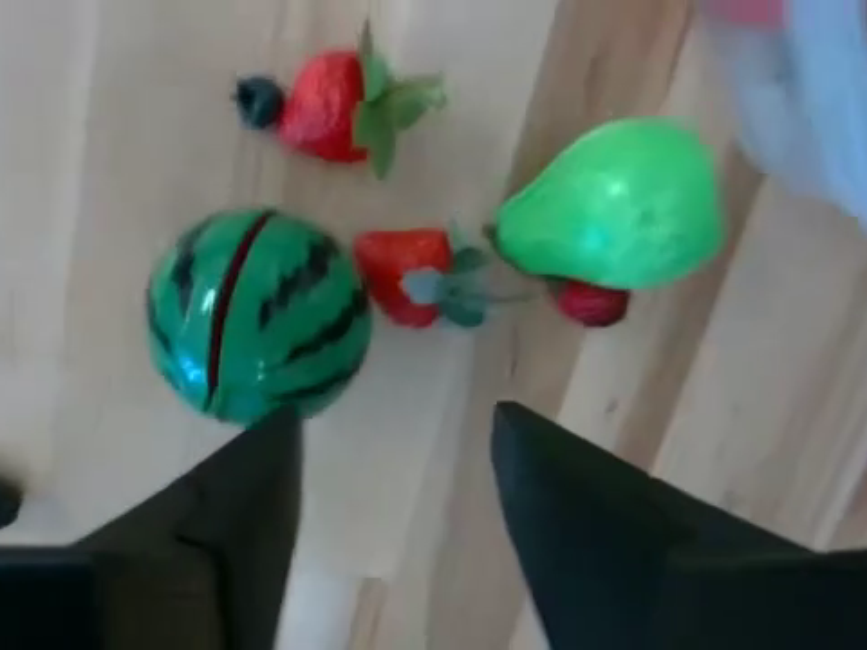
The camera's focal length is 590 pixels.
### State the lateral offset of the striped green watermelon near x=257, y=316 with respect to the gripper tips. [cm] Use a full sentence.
The lateral shift required before the jaws line up with the striped green watermelon near x=257, y=316 is 3.2 centimetres left.

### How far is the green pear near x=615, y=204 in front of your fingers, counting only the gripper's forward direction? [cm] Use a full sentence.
The remaining forward travel before the fingers are even with the green pear near x=615, y=204 is 6.4 centimetres.

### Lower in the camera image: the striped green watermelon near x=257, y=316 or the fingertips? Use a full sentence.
The fingertips are lower in the camera image.

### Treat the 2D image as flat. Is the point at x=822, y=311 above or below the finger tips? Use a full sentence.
The point at x=822, y=311 appears above the finger tips in the 2D image.

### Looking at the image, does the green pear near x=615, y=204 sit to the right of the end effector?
yes

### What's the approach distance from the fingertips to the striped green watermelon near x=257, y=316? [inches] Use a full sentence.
The approach-axis offset between the TCP and the striped green watermelon near x=257, y=316 is 1.0 inches.

